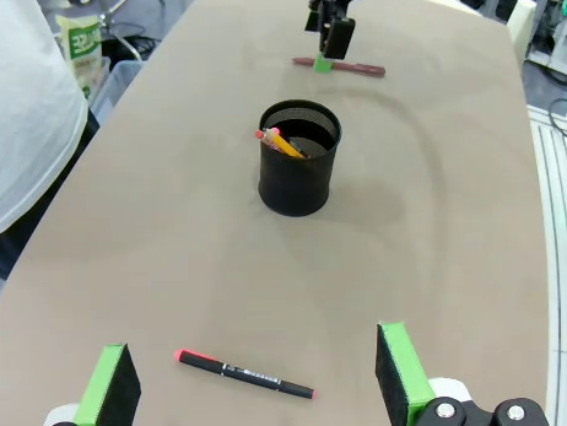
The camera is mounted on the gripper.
Looking through the camera, the spot at pixel (349, 226) is about 49.6 centimetres away.
The spot at pixel (85, 382) and the spot at pixel (372, 377) sit about 27.9 centimetres from each other.
Of the spot at pixel (85, 382) and the spot at pixel (30, 138), the more remote from the camera is the spot at pixel (30, 138).
The distance between the camera and the spot at pixel (104, 70) comes out to 195.0 centimetres.
The spot at pixel (372, 377) is at a depth of 40.1 centimetres.
